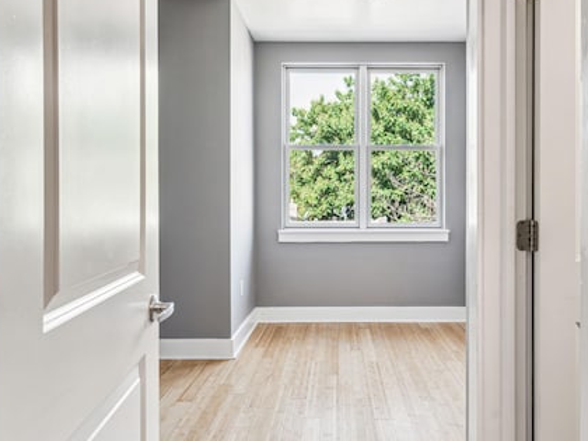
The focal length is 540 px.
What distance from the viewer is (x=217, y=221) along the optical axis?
400cm

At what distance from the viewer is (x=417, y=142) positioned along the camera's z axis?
16.5 ft

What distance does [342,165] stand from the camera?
16.6ft

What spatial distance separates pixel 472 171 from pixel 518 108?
22 cm

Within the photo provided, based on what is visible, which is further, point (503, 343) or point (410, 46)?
point (410, 46)

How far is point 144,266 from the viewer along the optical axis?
4.01 feet

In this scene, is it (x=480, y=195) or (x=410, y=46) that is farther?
(x=410, y=46)

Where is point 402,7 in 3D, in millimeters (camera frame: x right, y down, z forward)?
(832, -1627, 4075)

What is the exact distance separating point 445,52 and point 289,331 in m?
2.91

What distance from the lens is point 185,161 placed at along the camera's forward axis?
4004 mm

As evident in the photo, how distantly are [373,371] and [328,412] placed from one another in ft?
2.52

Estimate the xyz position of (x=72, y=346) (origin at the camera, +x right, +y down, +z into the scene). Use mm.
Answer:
(-330, 189, 849)

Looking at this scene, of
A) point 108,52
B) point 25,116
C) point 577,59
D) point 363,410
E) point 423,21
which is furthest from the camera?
point 423,21

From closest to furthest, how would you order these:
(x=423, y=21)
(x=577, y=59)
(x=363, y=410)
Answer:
(x=577, y=59), (x=363, y=410), (x=423, y=21)

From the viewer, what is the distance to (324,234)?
5.02m

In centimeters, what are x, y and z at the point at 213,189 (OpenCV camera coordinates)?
(-58, -22, 400)

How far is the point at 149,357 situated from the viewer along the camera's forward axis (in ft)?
4.15

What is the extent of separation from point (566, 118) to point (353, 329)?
3.54 meters

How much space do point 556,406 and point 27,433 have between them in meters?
1.34

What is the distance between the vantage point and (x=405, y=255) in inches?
197

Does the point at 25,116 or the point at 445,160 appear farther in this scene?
the point at 445,160

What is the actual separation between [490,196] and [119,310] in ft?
3.42

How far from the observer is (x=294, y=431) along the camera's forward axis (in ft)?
8.80
